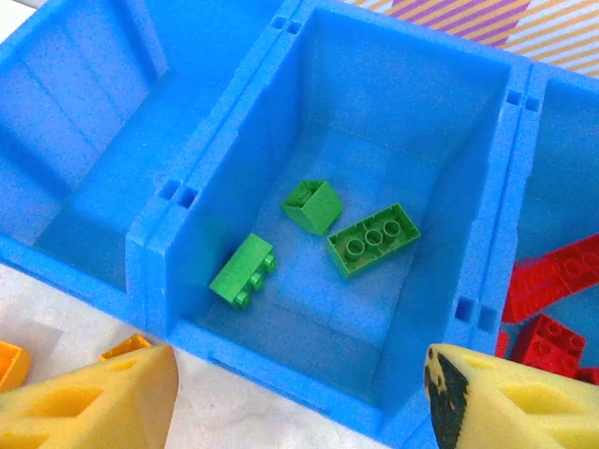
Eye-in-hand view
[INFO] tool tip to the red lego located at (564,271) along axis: 6.0 inches
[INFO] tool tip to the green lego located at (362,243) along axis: 6.6 inches
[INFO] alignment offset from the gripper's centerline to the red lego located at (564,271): 7.5 inches to the right, 2.9 inches down
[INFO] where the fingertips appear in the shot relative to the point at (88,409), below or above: above
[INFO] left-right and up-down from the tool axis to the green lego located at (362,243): 1.9 inches to the right, 2.3 inches down
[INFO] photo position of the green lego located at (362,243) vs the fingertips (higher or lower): higher
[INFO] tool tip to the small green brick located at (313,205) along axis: 7.3 inches
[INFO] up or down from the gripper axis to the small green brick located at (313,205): down
